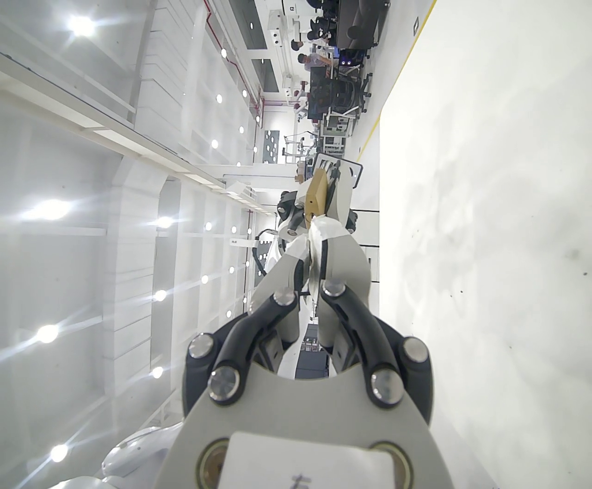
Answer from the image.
Question: How much distance lies between point (146, 438) and point (233, 341), point to point? (in centimeters) Just the number.
Answer: 57.4

Question: Is point (497, 260) nearer the camera than point (188, 378) is? Answer yes or no.
Answer: No

Question: What depth does the camera see point (233, 341) at? (in centimeters) Just the number.
Answer: 6.9

Question: Checking: how far is point (484, 385) from my camera right now? (in centimeters) Just the number.
Answer: 21.1

